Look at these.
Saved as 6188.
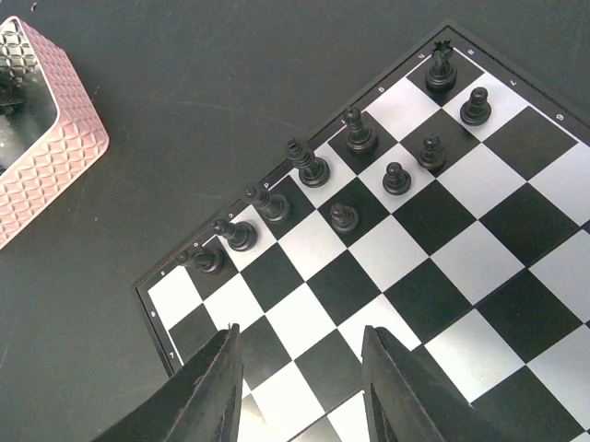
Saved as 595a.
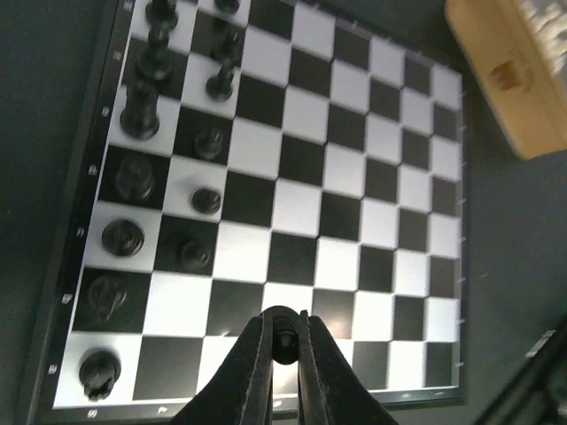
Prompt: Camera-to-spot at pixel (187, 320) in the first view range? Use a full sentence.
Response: From where the picture was taken, the spot at pixel (187, 320) in the first view is about 23.2 centimeters away.

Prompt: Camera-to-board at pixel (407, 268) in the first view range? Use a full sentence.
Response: Relative to the camera, the board at pixel (407, 268) in the first view sits at a depth of 19.3 centimeters.

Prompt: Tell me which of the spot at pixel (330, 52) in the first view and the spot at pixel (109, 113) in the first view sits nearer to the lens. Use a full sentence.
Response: Measured from the camera, the closer of the spot at pixel (330, 52) in the first view and the spot at pixel (109, 113) in the first view is the spot at pixel (330, 52) in the first view.

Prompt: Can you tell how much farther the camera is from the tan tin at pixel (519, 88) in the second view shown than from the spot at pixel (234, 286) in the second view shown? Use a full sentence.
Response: The distance from the camera to the tan tin at pixel (519, 88) in the second view shown exceeds that to the spot at pixel (234, 286) in the second view shown by 11.8 centimeters.

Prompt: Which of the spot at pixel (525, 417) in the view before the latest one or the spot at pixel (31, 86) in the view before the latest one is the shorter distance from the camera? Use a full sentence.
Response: Of the spot at pixel (525, 417) in the view before the latest one and the spot at pixel (31, 86) in the view before the latest one, the one in front from the camera's view is the spot at pixel (525, 417) in the view before the latest one.

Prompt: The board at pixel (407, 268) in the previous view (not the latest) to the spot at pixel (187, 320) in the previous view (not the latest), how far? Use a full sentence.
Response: distance from the board at pixel (407, 268) in the previous view (not the latest) to the spot at pixel (187, 320) in the previous view (not the latest) is roughly 14.0 centimeters

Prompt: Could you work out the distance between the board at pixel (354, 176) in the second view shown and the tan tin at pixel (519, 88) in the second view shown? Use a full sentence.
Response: Taking depth into account, the board at pixel (354, 176) in the second view shown and the tan tin at pixel (519, 88) in the second view shown are 20.3 centimeters apart.

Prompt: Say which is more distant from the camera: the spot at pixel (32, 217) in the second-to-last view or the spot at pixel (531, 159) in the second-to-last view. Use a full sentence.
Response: When the spot at pixel (32, 217) in the second-to-last view and the spot at pixel (531, 159) in the second-to-last view are compared by camera distance, the farther is the spot at pixel (32, 217) in the second-to-last view.

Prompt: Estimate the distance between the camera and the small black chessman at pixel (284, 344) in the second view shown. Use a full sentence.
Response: In camera coordinates, the small black chessman at pixel (284, 344) in the second view shown has a depth of 8.6 centimeters.

